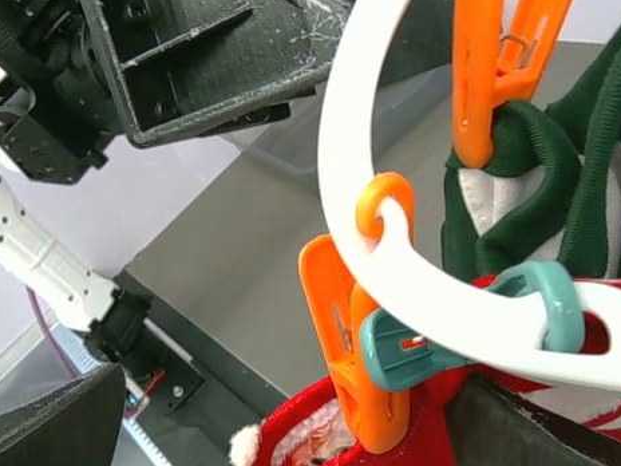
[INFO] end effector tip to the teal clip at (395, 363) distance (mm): 46
